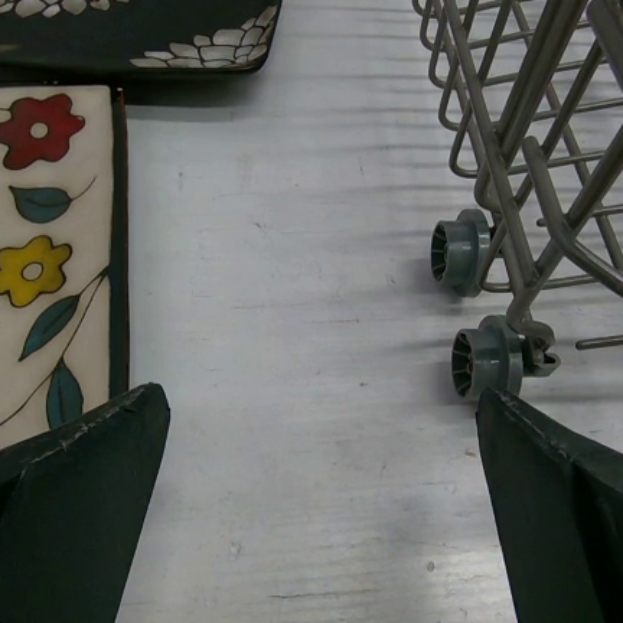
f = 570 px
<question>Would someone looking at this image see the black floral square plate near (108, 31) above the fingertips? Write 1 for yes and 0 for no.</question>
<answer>1.</answer>
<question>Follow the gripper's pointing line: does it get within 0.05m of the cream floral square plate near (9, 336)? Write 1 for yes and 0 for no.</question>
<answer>0</answer>
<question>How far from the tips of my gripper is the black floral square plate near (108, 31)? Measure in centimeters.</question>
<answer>27.2cm.</answer>
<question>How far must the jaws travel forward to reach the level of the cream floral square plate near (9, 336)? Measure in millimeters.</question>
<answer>48mm.</answer>
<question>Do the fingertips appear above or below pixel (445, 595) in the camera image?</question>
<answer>Above.</answer>
